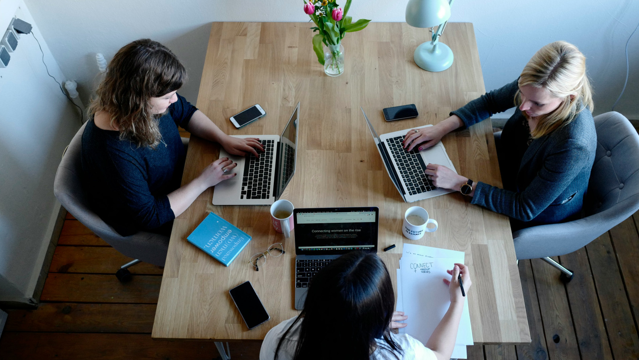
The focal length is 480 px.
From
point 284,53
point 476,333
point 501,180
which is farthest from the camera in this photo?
point 284,53

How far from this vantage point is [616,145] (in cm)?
165

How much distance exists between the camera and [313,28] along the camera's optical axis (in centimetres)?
187

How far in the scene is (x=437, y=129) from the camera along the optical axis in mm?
1798

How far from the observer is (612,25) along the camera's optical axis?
2273 millimetres

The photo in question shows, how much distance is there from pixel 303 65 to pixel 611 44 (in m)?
1.56

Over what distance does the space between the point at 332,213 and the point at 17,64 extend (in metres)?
1.74

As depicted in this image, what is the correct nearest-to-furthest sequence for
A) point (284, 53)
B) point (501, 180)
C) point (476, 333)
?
1. point (476, 333)
2. point (501, 180)
3. point (284, 53)

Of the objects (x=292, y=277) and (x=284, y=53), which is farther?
(x=284, y=53)

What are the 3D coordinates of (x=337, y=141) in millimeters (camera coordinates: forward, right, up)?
(1832, 70, 149)

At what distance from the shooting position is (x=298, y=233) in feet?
4.91

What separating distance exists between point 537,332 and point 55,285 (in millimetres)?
2332

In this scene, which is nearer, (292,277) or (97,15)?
(292,277)

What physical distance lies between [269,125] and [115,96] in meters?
0.60

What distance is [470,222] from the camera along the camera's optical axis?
63.0 inches

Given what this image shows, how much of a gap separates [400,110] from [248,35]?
827 mm

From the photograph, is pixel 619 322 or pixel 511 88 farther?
pixel 619 322

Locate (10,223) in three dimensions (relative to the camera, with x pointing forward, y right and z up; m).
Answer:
(2.16, -1.38, -0.19)

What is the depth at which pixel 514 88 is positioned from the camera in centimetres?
181

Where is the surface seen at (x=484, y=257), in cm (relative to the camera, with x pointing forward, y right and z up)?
(152, 53, -25)

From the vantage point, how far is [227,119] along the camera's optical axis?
6.28 feet

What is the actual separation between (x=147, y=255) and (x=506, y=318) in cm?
128

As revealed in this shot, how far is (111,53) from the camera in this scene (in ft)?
8.21
